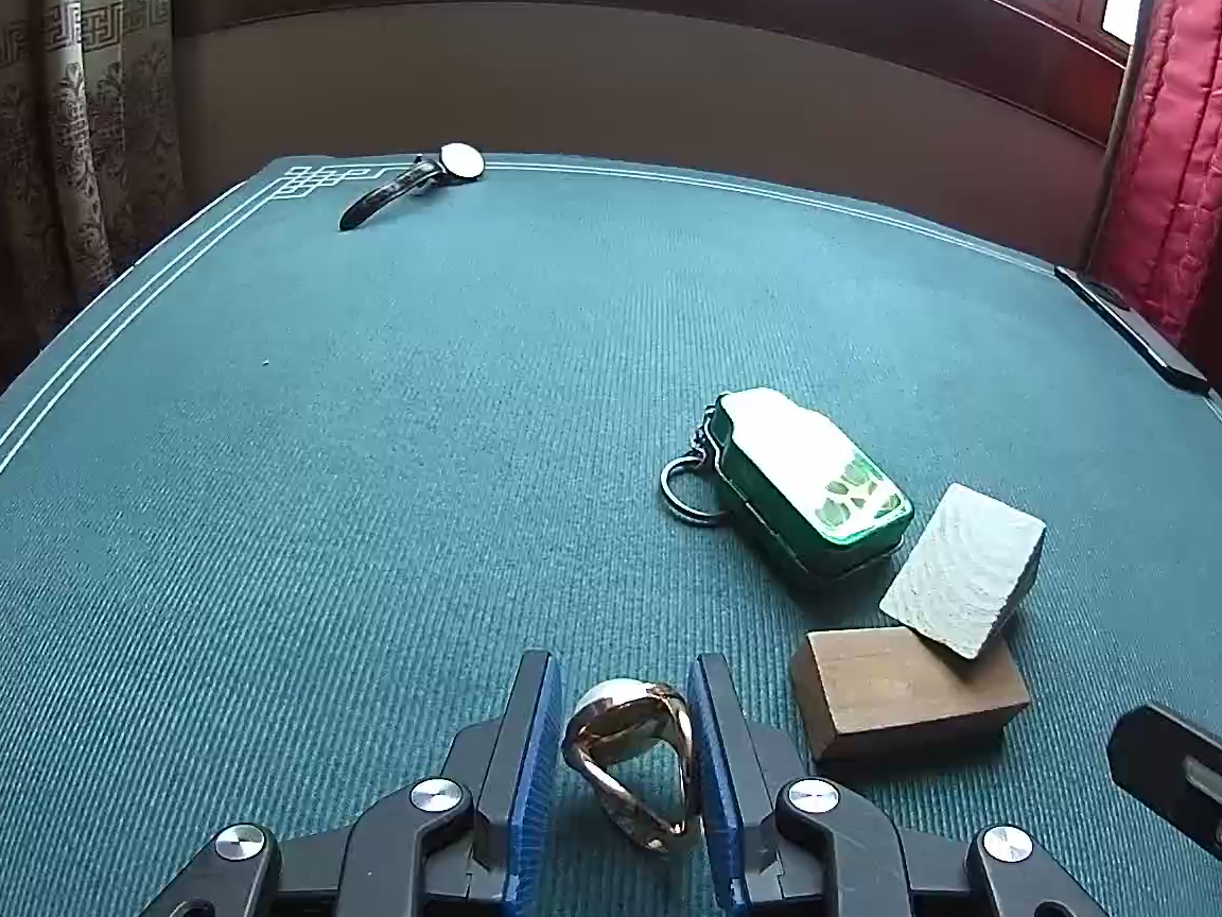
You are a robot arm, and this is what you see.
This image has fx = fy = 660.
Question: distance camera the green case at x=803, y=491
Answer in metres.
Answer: roughly 0.170 metres

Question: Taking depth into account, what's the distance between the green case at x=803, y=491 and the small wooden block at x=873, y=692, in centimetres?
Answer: roughly 5.8 centimetres

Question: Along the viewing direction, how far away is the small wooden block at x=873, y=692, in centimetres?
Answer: roughly 13.6 centimetres

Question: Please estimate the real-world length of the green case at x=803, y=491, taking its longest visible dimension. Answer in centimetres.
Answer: roughly 6.6 centimetres

